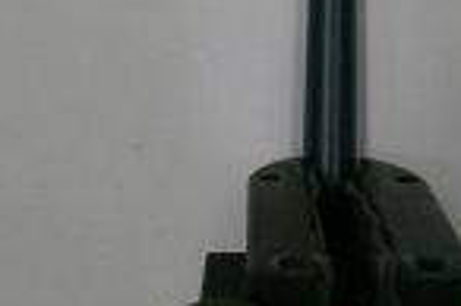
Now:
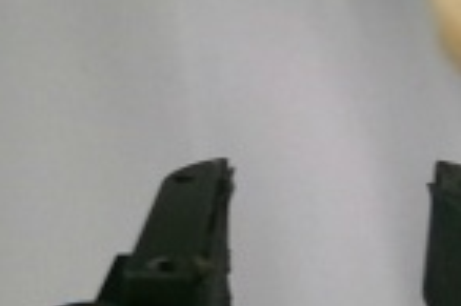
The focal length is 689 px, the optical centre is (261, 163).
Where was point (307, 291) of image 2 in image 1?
out of view
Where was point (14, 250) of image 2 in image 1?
out of view
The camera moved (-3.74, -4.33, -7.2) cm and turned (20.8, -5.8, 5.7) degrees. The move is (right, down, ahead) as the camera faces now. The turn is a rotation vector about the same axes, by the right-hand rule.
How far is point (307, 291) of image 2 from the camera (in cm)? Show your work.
Same point in image 1: out of view, so can't triangulate
Depth by eye ≈ 19.9 cm
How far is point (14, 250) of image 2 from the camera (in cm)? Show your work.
Same point in image 1: out of view, so can't triangulate
Depth by eye ≈ 22.0 cm
